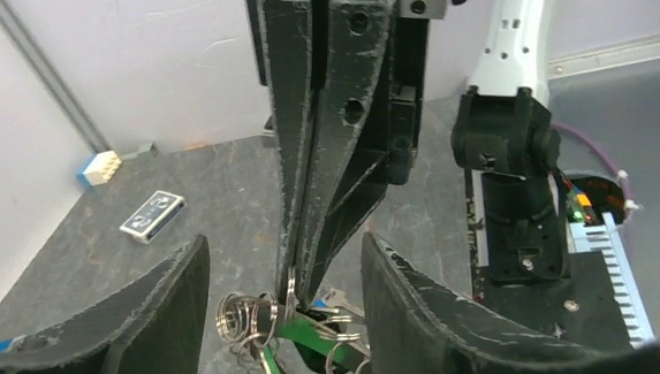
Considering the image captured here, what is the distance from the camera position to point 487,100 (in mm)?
464

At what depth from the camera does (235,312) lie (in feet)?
0.648

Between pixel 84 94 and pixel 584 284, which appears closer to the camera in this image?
pixel 584 284

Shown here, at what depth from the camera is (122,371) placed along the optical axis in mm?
70

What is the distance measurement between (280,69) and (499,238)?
15.40 inches

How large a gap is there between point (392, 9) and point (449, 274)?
39.0 cm

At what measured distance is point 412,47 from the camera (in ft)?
0.698

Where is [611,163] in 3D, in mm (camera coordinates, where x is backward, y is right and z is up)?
(-559, 301, 25)

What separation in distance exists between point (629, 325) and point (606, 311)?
0.75 inches

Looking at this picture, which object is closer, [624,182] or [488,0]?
[624,182]

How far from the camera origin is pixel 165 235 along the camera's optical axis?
730 mm

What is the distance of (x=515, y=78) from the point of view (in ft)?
1.482

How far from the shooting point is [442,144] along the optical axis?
0.688 metres

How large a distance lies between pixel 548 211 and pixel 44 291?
0.698 meters

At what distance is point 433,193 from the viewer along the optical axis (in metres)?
0.621

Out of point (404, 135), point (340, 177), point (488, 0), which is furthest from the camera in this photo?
point (488, 0)

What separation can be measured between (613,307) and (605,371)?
46.1 cm

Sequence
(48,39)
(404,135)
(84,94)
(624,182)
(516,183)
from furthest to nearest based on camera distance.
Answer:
(84,94)
(48,39)
(624,182)
(516,183)
(404,135)

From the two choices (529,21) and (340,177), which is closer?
(340,177)

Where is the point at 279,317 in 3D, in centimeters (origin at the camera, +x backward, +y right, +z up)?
(-19.0, -2.0, -5.0)

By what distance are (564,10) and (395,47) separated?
1.969ft

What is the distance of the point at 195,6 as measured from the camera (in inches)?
30.75

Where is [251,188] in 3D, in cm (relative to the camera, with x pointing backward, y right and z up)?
(-75.5, -12.1, -0.2)
